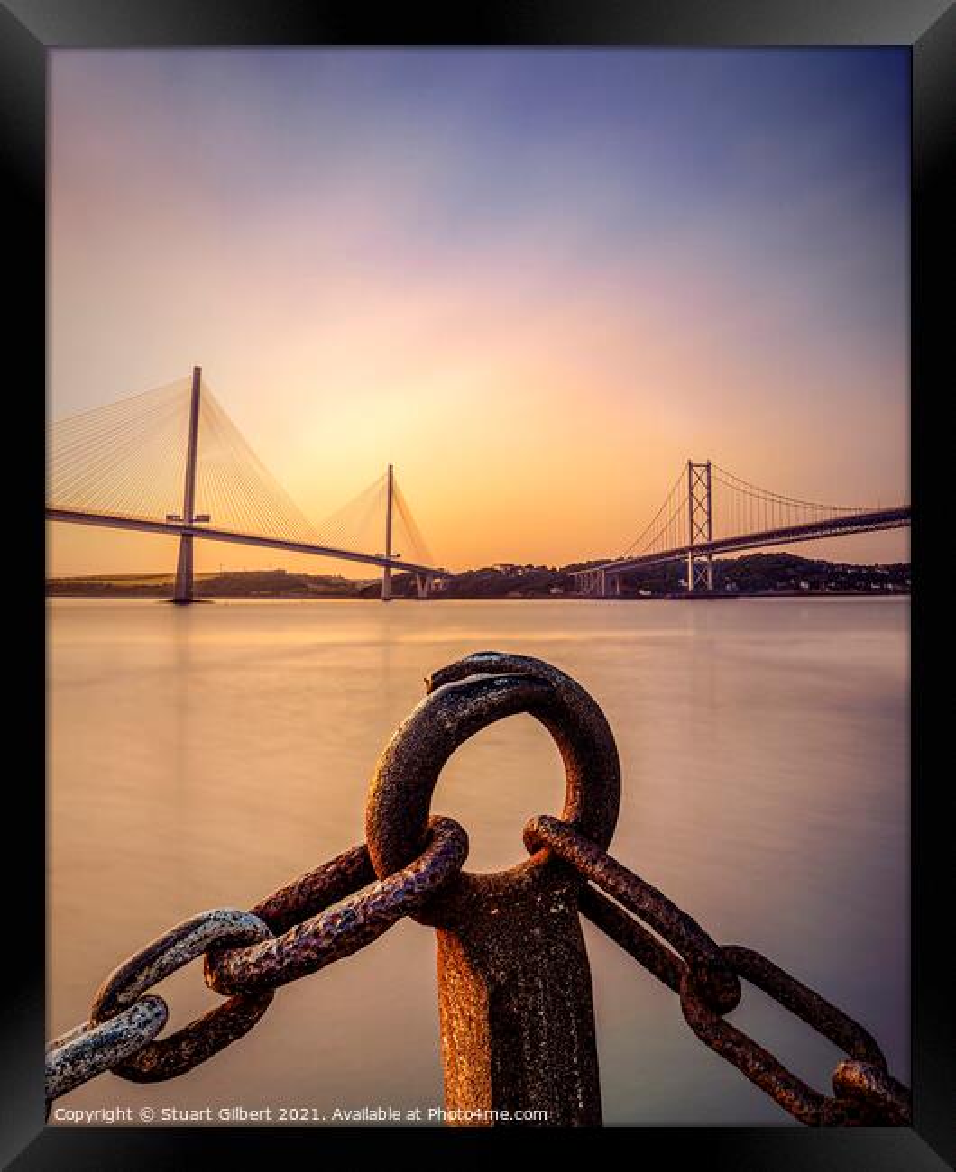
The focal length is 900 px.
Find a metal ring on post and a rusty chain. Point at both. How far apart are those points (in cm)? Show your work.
Metal ring on post: at (507, 907), depth: about 51.3 cm
Rusty chain: at (435, 877), depth: about 47.4 cm
Offset across the image: about 4.9 cm
Depth offset = 51.3 - 47.4 = 3.9 cm
Total distance = sqrt(offset across the image^2 + depth offset^2) = sqrt(4.9^2 + 3.9^2) = 6.3 cm
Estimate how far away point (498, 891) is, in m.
0.513
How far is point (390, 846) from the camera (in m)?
0.488
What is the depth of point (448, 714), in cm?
48.9
